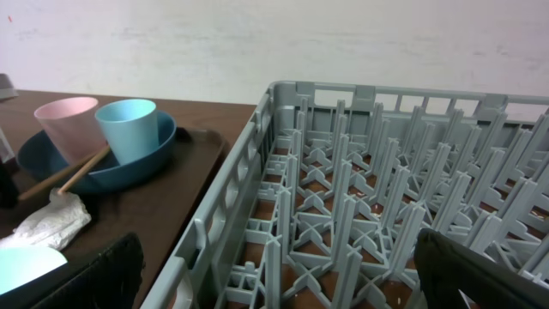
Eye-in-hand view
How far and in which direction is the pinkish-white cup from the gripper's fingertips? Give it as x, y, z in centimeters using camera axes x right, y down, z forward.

[-26.2, -8.1, 25.6]

